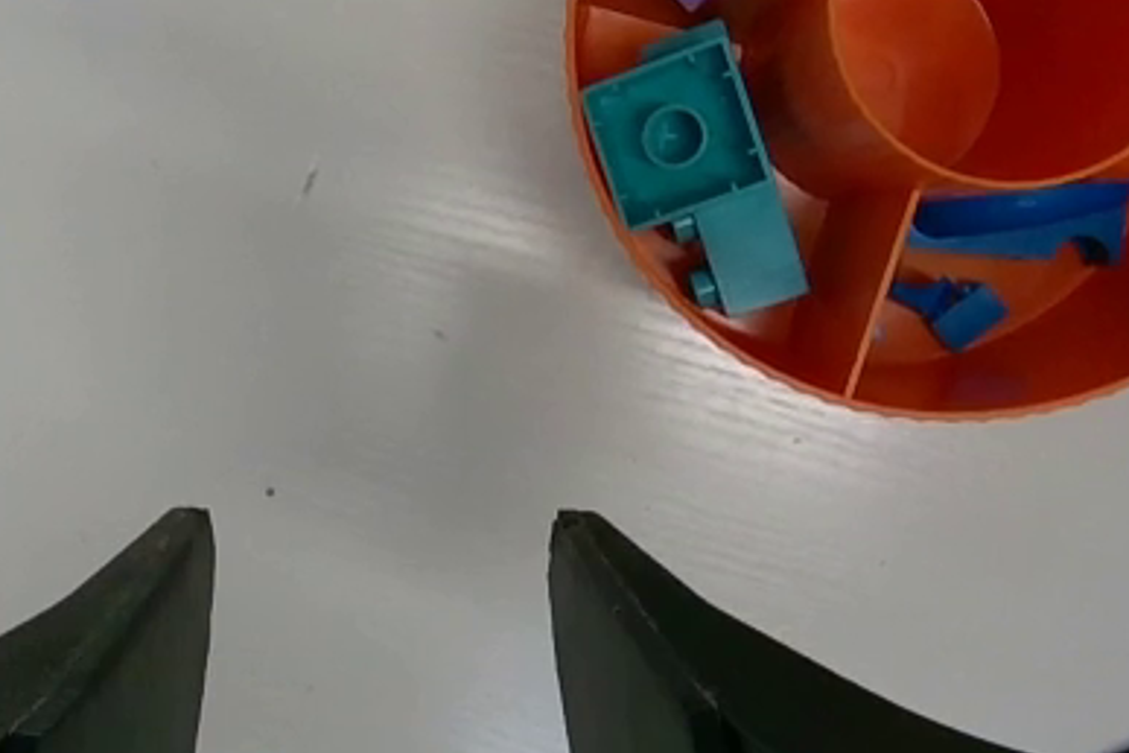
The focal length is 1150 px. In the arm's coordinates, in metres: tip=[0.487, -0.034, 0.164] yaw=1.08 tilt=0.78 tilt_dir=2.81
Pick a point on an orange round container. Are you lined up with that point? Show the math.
Orange round container: pixel (999, 30)
Where the gripper would land, going straight down: (480, 389)
Error right in the image ≈ 0.124 m
Error up in the image ≈ 0.089 m
Image right, in the arm's axes = (cos(yaw), sin(yaw)) = (cos(1.08), sin(1.08)) = (0.471, 0.882)
Image up, in the arm's axes = (-sin(yaw), cos(yaw)) = (-0.882, 0.471)
Move = error right × image right + error up × image up = 0.124 × (0.471, 0.882) + 0.089 × (-0.882, 0.471) = (-0.020, 0.151) m
Goal = tip + move = (0.487, -0.034) + (-0.020, 0.151) = (0.467, 0.117) m
Distance to move = √((-0.020)² + 0.151²) = 0.152 m
Lined up (within 0.02 m)? 0.152 ≥ 0.02, so no
